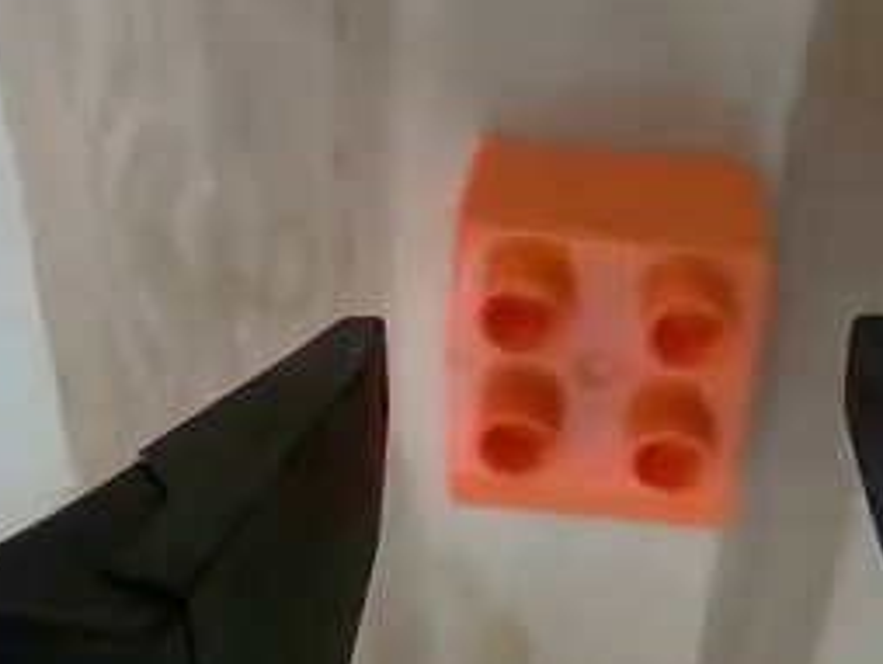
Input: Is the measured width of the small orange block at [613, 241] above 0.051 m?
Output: Nope
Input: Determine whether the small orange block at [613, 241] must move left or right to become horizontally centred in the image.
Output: Left
